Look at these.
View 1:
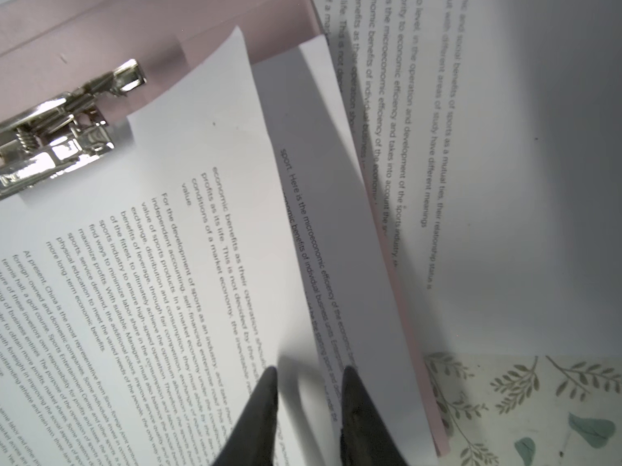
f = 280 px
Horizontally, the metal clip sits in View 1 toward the left.
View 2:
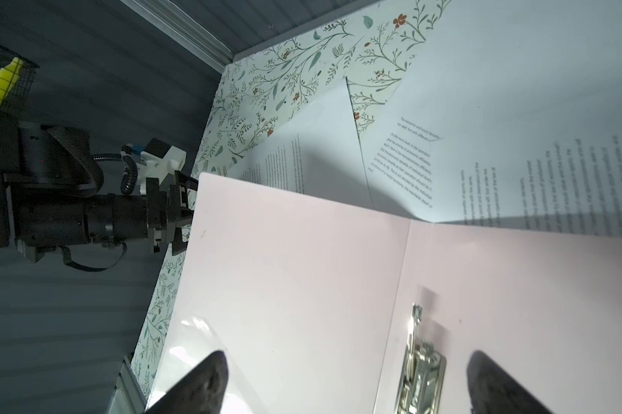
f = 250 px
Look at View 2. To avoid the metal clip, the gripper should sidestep left.
